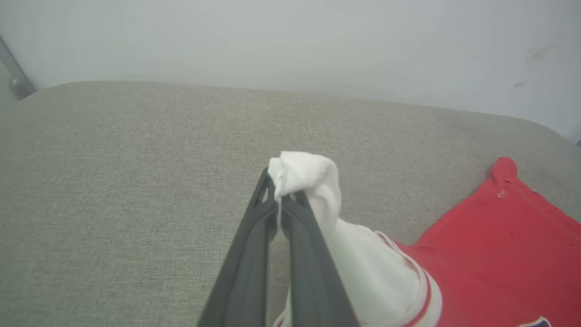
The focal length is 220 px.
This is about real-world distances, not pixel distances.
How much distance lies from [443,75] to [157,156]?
0.725 m

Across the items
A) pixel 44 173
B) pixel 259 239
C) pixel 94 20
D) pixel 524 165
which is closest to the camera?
pixel 259 239

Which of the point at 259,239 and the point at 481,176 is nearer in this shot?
the point at 259,239

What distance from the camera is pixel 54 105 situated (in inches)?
12.05

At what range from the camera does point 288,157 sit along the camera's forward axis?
0.284 ft

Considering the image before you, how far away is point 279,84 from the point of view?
61.0 centimetres

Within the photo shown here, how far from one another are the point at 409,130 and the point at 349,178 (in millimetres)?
174

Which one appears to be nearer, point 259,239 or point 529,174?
point 259,239

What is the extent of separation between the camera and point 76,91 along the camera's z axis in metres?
0.344

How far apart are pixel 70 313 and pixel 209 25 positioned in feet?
1.793

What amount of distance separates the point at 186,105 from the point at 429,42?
0.592m

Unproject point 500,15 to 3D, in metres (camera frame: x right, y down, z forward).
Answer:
(0.514, -0.342, 0.502)

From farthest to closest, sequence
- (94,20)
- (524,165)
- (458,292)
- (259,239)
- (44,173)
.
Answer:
(94,20), (524,165), (44,173), (458,292), (259,239)

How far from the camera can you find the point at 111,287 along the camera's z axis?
6.17 inches

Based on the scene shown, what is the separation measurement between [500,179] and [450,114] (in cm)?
20.1

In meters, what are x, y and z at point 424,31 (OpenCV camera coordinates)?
(0.330, -0.305, 0.526)

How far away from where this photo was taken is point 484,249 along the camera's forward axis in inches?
8.39

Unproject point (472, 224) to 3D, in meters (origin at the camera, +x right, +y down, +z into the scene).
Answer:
(0.201, 0.075, 0.234)

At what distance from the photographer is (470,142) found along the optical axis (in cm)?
35.8

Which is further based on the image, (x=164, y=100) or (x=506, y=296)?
(x=164, y=100)

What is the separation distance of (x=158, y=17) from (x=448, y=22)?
680mm

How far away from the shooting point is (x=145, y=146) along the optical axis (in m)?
0.258

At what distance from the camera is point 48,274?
15.6 centimetres
